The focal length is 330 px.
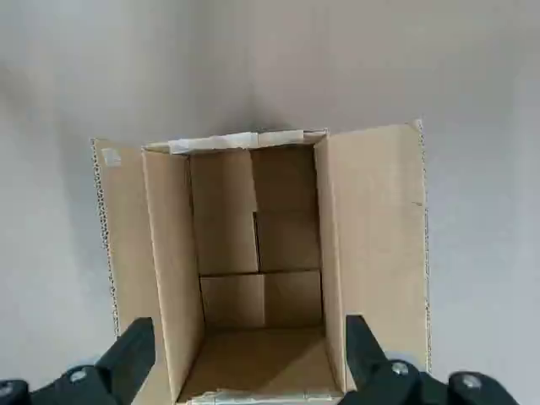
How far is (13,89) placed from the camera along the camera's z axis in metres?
0.60

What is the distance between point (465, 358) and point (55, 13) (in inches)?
38.57

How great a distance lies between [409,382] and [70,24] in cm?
73.1

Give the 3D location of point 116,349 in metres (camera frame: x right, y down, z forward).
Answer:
(-0.052, 0.050, 0.110)

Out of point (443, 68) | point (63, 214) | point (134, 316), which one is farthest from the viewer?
point (63, 214)

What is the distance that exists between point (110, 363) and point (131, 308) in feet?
0.85

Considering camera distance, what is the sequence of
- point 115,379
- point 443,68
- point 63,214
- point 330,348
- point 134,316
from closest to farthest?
point 115,379 → point 134,316 → point 330,348 → point 443,68 → point 63,214

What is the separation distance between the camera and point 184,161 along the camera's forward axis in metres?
0.56

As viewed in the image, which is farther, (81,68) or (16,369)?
(16,369)

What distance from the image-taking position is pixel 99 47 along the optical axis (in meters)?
0.58

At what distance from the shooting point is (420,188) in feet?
1.00

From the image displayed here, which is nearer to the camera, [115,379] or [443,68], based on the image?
[115,379]

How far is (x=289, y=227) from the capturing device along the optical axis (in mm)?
598

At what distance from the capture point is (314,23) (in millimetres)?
564

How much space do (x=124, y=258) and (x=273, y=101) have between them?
374 millimetres

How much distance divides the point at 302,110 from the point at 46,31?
479mm

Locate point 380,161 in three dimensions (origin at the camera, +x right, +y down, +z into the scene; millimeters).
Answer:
(113, -42, 333)

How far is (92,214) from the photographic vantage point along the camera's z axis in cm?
61.4

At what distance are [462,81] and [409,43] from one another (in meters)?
0.11

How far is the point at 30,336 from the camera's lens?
64.2 centimetres

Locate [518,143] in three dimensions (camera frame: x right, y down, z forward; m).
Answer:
(0.435, -0.104, 0.568)

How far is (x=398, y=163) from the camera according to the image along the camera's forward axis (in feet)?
1.04
